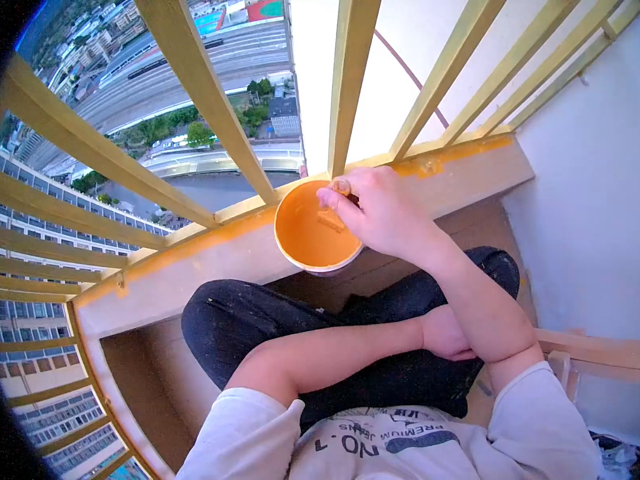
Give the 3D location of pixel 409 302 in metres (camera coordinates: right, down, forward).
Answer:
(0.172, 0.122, 0.445)

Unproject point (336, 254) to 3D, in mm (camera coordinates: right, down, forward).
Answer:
(24, 22, 372)

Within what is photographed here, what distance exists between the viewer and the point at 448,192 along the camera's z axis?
17.13 inches

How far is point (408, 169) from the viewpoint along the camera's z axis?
44.3cm

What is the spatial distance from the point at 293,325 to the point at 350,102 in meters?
0.30

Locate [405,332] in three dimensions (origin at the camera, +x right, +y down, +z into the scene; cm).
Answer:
(13.0, 14.6, 35.0)

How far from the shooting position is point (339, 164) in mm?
357

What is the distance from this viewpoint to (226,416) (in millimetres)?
189

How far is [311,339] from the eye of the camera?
0.31 meters

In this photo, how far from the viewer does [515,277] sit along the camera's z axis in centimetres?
35.1

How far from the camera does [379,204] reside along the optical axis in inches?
8.76

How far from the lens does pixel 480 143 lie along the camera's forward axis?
45.7 centimetres

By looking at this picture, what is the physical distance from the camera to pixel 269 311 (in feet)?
1.13

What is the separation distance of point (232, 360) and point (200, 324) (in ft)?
0.21
